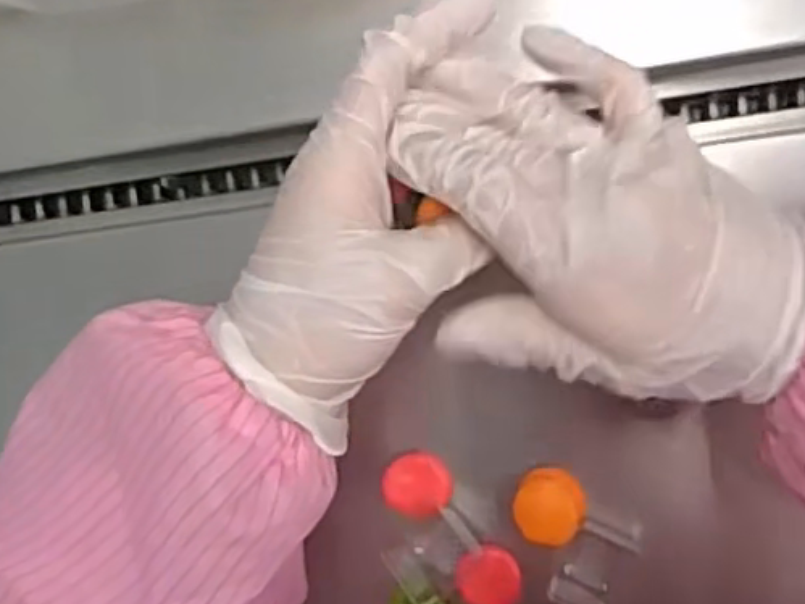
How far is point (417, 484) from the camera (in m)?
0.41
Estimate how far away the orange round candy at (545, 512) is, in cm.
40.8
